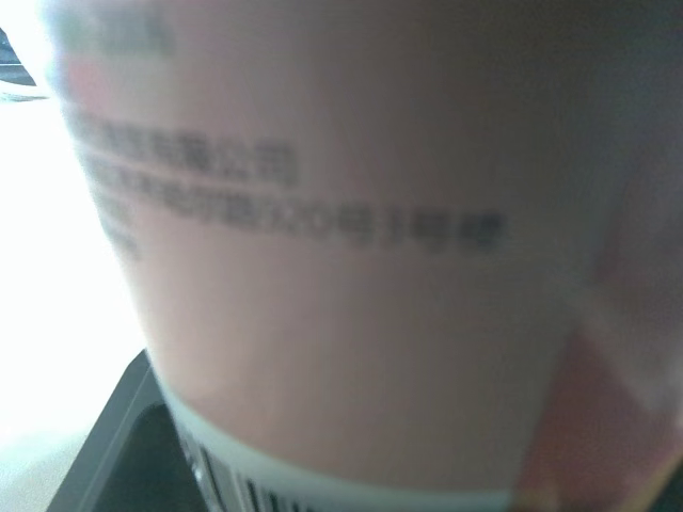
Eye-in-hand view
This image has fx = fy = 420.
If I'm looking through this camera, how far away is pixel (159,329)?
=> I'd say 77 mm.
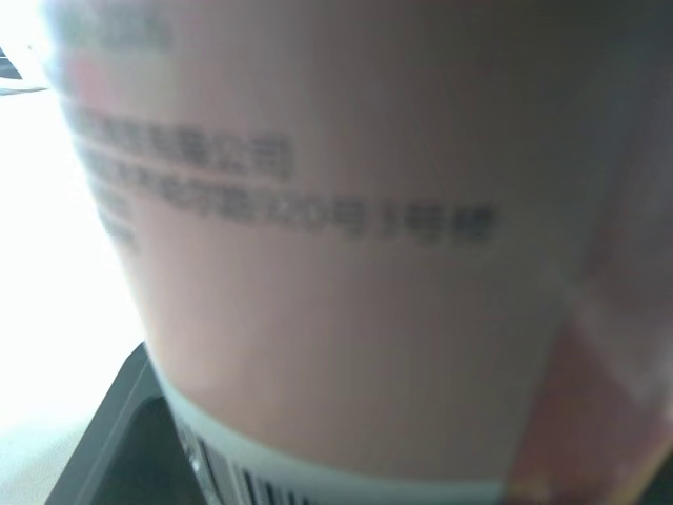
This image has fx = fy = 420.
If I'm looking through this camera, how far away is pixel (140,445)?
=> I'd say 69 mm.
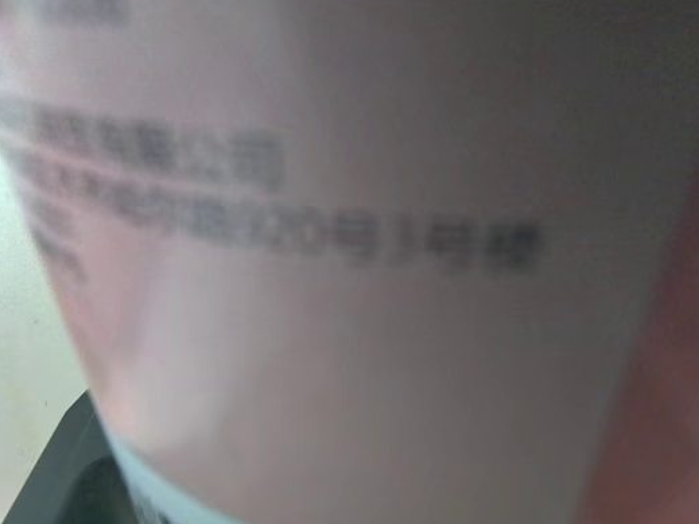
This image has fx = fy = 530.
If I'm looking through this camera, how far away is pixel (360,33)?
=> I'd say 39 mm.
